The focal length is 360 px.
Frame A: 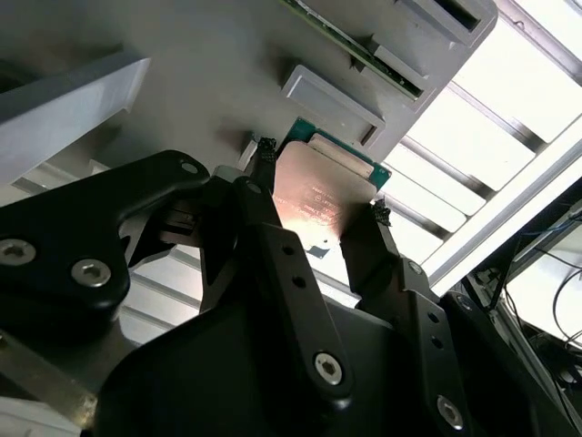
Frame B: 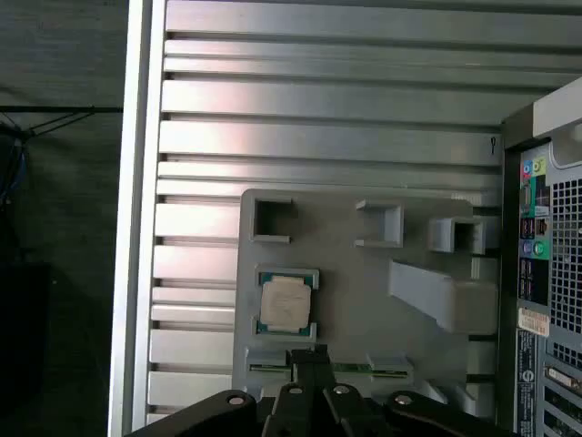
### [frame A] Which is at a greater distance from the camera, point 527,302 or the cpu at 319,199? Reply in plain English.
Point 527,302 is the more distant one.

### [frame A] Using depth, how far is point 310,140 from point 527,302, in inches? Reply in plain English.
I get 57.2in.

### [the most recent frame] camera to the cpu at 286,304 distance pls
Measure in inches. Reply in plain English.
Maybe 12.6in.

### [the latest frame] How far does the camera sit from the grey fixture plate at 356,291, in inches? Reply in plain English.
Depth: 13.2in.

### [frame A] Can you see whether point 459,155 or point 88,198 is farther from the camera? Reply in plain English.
Looks like point 459,155.

